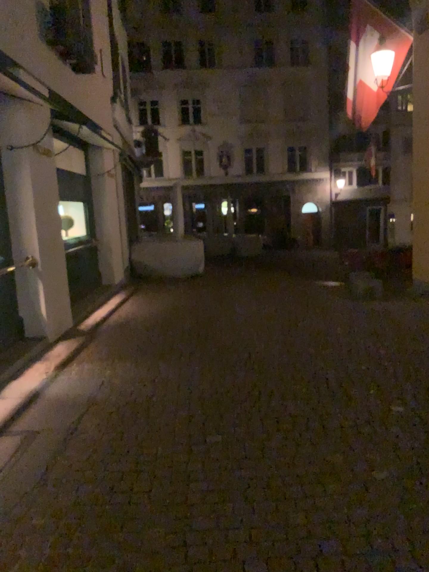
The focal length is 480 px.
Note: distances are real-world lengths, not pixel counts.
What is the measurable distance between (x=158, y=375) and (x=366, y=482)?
2286mm

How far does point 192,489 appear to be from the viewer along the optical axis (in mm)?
2609

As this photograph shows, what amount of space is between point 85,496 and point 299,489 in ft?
3.75

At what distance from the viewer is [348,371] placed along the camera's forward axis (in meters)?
4.36

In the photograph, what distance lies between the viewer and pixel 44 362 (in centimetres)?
482

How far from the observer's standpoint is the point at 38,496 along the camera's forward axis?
254 cm

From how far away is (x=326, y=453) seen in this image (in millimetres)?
2924

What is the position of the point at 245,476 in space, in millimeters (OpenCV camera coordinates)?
(183, 1113, 2723)

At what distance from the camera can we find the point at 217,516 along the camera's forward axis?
93.6 inches

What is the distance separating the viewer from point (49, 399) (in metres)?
3.84

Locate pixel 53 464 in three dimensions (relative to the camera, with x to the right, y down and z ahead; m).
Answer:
(-0.95, 1.10, 2.84)

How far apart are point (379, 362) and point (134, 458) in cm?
265

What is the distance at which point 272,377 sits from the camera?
14.0 feet

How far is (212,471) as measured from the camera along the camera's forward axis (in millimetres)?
2785

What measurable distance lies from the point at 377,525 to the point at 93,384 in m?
2.66

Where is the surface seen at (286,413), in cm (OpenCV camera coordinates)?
(53, 98, 353)
